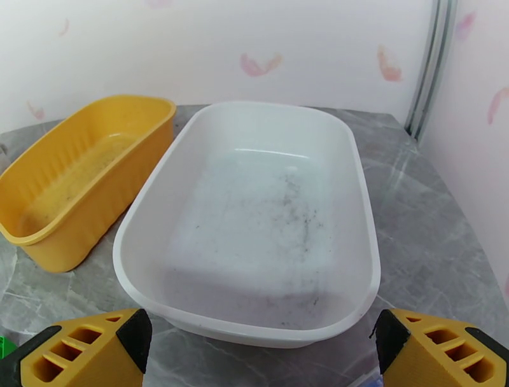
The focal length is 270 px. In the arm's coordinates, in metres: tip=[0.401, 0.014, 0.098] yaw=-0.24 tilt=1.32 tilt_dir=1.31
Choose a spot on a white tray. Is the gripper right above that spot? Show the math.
White tray: at (254, 216)
Spot straight below the gripper: (257, 370)
Error right in the image: about -0.002 m
Error up in the image: about 0.140 m
Image right, in the arm's axes = (cos(yaw), sin(yaw)) = (cos(-0.24), sin(-0.24)) = (0.971, -0.238)
Image up, in the arm's axes = (-sin(yaw), cos(yaw)) = (0.238, 0.971)
Move = error right * image right + error up * image up = -0.002 * (0.971, -0.238) + 0.140 * (0.238, 0.971) = (0.031, 0.136) m
Goal = tip + move = (0.401, 0.014) + (0.031, 0.136) = (0.432, 0.150) m
Length of the move = sqrt(0.031^2 + 0.136^2) = 0.139 m
Lined up (within 0.02 m)? 0.139 >= 0.02, so no
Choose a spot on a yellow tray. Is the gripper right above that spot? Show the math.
Yellow tray: at (76, 177)
Spot straight below the gripper: (257, 370)
Error right in the image: about -0.232 m
Error up in the image: about 0.190 m
Image right, in the arm's axes = (cos(yaw), sin(yaw)) = (cos(-0.24), sin(-0.24)) = (0.971, -0.238)
Image up, in the arm's axes = (-sin(yaw), cos(yaw)) = (0.238, 0.971)
Move = error right * image right + error up * image up = -0.232 * (0.971, -0.238) + 0.190 * (0.238, 0.971) = (-0.180, 0.240) m
Goal = tip + move = (0.401, 0.014) + (-0.180, 0.240) = (0.221, 0.254) m
Length of the move = sqrt((-0.180)^2 + 0.240^2) = 0.300 m
Lined up (within 0.02 m)? 0.300 >= 0.02, so no
